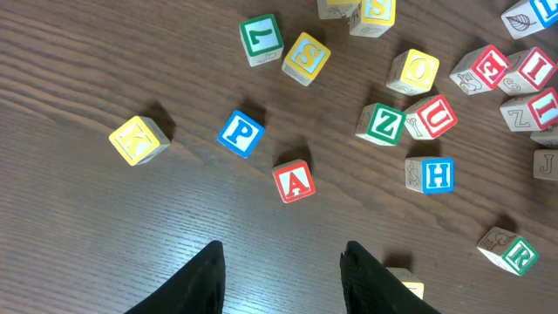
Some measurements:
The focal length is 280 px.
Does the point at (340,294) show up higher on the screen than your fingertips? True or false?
False.

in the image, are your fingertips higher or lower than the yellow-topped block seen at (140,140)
Lower.

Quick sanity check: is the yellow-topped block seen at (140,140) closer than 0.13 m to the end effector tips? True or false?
False.

